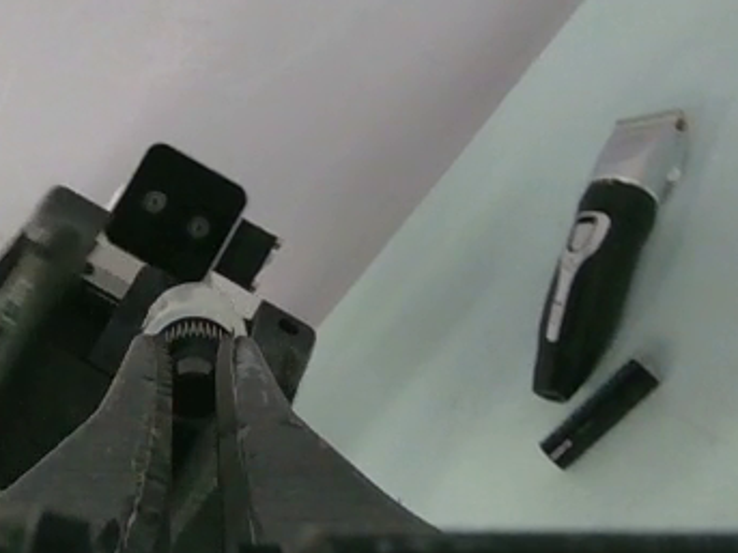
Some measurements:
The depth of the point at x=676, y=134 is 21.7 inches.
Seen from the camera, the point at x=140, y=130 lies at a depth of 26.9 inches.
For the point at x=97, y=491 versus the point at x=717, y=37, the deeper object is the point at x=717, y=37.
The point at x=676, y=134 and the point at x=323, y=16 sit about 11.3 inches from each other.
